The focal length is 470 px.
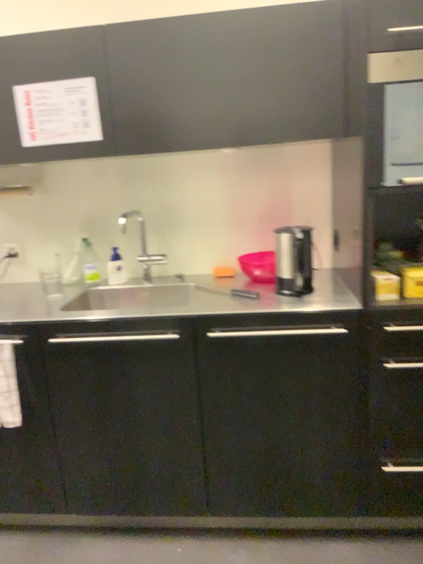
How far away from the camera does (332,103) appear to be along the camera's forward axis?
5.27 feet

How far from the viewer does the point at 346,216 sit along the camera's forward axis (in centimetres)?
203

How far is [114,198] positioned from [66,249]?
34cm

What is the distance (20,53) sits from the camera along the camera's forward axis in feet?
5.56

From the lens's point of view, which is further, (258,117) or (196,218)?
(196,218)

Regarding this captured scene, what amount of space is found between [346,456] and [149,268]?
1.13m

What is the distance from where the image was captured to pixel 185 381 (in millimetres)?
1648

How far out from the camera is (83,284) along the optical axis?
2170 millimetres

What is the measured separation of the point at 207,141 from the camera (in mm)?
1708

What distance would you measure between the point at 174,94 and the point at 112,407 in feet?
3.74

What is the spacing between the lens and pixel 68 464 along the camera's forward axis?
1.79m

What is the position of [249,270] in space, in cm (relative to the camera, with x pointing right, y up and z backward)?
(16, 2, -201)

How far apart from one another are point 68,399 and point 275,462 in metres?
0.78

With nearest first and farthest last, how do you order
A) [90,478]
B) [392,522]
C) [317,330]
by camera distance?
[317,330] → [392,522] → [90,478]

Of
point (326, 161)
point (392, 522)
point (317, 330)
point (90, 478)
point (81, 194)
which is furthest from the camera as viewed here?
point (81, 194)

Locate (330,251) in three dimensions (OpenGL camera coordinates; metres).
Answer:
(0.50, 0.10, -1.96)

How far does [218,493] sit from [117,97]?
149cm

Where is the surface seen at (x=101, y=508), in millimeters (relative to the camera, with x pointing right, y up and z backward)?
(-425, -907, -1838)

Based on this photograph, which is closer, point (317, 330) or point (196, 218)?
point (317, 330)

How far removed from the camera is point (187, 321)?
1.59 m

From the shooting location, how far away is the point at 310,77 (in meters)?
1.60

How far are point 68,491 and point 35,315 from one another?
70cm

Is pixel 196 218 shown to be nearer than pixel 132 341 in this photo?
No
